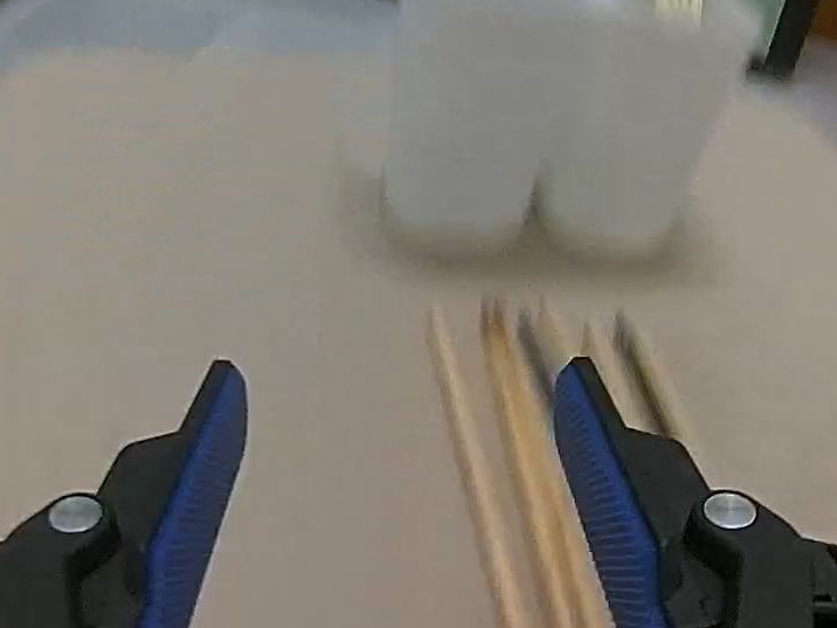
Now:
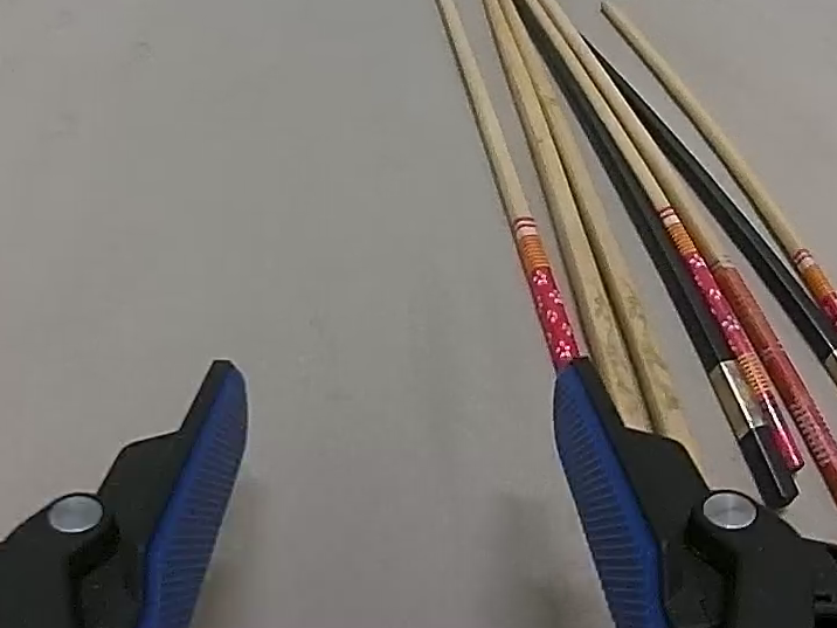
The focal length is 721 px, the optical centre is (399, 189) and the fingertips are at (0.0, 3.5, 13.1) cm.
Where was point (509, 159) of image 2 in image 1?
[515, 599]
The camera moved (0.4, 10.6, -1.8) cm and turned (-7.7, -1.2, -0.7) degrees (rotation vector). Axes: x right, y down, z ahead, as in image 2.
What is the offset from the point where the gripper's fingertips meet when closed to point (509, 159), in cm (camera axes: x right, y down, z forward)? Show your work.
Match in image 1: (515, 599)
Lens distortion: too large to triangulate
Estimated depth ≈ 22.0 cm
Right of the camera = (x - centre x) · depth / focal length = (509 - 399) · 22.0 / 721 = 3.4 cm
Down from the camera = (y - centre y) · depth / focal length = (159 - 189) · 22.0 / 721 = -0.9 cm
Offset = (right, down, depth) - fingertips = (3.4, -0.9, 22.0) - (0.0, 3.5, 13.1) = (3.4, -4.4, 8.9) cm
Would closing now pinch that exact spot? no
